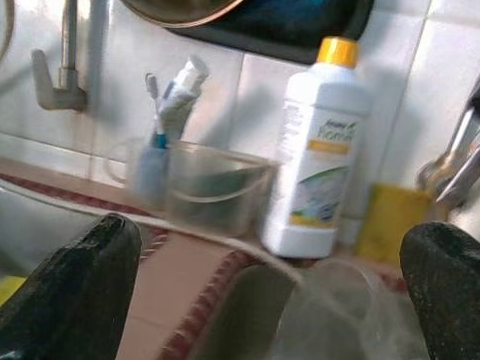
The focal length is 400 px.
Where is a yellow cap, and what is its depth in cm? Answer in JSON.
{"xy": [339, 51], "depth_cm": 38.9}
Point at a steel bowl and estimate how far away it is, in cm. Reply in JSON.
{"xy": [169, 3], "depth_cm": 42.7}
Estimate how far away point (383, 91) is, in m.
0.457
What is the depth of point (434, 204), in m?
0.436
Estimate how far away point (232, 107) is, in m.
0.499
